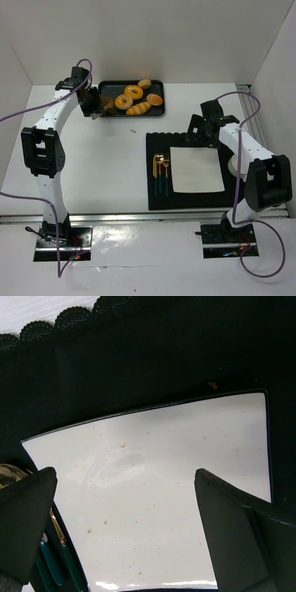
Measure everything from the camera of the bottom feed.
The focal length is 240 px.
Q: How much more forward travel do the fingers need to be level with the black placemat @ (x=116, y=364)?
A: 102 millimeters
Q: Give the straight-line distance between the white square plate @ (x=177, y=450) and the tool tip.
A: 81 millimeters
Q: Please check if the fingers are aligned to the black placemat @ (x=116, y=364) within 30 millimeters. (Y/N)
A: Y
